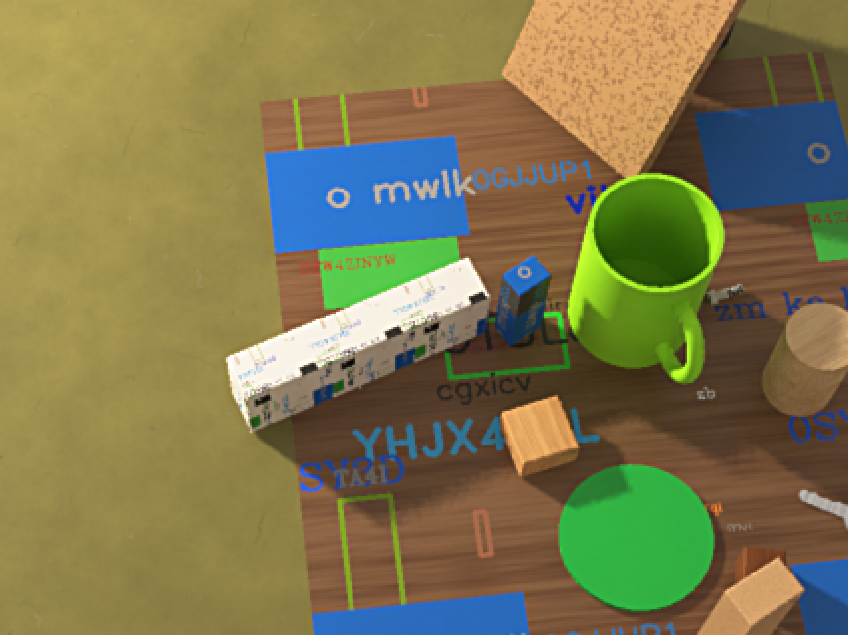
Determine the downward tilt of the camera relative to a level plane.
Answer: 63 deg
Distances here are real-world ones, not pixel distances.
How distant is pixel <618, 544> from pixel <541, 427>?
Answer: 9 centimeters
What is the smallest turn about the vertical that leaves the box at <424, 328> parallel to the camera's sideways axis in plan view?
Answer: 26 deg
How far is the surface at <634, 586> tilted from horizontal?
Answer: 0 deg
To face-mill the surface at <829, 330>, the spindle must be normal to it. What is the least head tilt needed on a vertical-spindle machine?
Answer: 0 deg
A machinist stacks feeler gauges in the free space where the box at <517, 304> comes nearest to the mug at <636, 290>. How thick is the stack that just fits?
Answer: 2 centimeters
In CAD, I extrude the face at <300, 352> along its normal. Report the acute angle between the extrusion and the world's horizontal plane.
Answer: 90 deg
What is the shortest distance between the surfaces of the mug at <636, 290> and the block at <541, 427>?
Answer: 5 centimeters
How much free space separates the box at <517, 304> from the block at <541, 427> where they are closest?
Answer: 5 centimeters
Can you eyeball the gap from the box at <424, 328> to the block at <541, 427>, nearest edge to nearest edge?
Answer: 6 centimeters
